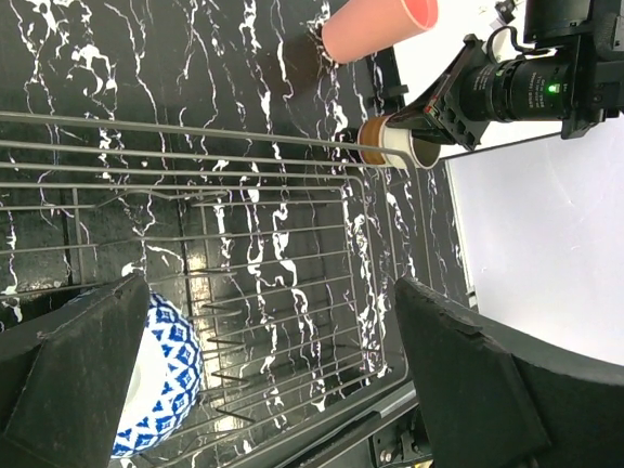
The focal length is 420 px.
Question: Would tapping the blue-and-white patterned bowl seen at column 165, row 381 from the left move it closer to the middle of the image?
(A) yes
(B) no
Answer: (A)

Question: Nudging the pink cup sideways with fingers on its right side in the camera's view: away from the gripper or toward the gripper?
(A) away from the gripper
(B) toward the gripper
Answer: (B)

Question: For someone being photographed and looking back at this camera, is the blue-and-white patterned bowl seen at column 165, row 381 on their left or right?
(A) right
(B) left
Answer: (A)

